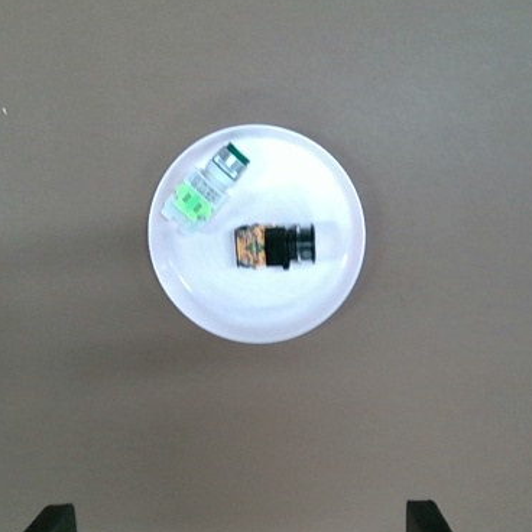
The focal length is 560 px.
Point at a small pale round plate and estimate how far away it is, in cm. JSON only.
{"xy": [262, 308], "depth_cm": 50.7}
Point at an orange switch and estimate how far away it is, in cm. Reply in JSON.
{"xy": [275, 246], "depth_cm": 46.6}
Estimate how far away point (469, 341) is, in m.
0.508
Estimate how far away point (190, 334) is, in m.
0.518
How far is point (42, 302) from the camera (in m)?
0.515
